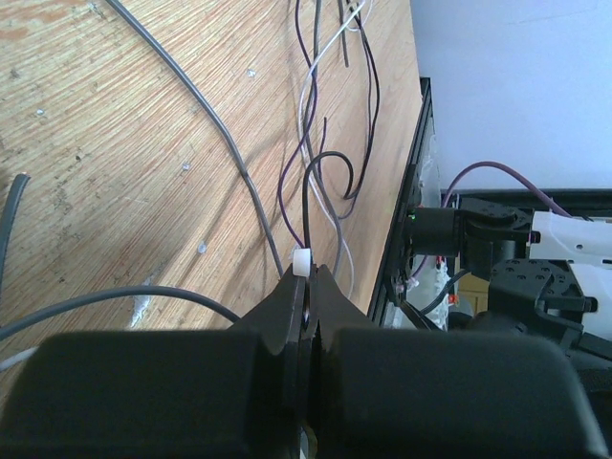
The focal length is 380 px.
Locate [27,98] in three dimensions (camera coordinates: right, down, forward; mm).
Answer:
(-75, -36, 100)

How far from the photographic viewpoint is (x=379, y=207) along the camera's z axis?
0.407m

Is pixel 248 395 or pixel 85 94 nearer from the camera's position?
pixel 248 395

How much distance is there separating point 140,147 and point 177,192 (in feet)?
0.077

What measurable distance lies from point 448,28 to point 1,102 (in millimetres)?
634

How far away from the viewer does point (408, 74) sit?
0.513 m

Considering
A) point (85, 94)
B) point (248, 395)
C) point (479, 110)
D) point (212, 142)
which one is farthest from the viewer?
point (479, 110)

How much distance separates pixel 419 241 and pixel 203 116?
36.5 cm

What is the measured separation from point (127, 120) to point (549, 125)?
28.71 inches

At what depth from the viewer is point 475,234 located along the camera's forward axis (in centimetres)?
42.0

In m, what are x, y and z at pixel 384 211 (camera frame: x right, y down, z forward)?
(0.091, -0.022, 0.432)

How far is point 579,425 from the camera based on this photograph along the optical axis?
0.096 feet

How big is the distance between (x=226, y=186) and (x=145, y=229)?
49 millimetres

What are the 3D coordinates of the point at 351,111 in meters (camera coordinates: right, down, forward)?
(0.039, -0.102, 0.321)

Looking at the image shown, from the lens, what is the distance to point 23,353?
0.101 meters

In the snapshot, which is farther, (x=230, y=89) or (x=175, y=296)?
(x=230, y=89)

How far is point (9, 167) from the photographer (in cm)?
9.7

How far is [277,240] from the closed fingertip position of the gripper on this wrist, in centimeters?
7.3

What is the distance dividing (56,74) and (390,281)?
0.373 metres

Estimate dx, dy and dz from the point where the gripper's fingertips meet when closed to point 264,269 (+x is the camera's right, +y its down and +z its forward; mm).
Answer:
(-17, 3, 59)

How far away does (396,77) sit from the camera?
0.451 metres

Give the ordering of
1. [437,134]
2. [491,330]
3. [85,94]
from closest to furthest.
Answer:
[85,94] → [491,330] → [437,134]

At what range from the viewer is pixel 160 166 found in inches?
5.55

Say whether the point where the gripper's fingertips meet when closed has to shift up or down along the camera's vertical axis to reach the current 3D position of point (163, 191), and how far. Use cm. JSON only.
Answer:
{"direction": "up", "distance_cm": 3.3}

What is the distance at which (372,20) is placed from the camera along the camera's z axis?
0.363 meters

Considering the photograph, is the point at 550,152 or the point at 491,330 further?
the point at 550,152

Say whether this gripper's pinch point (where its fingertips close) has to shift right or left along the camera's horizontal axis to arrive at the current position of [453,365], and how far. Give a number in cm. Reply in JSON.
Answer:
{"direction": "right", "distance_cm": 1.9}
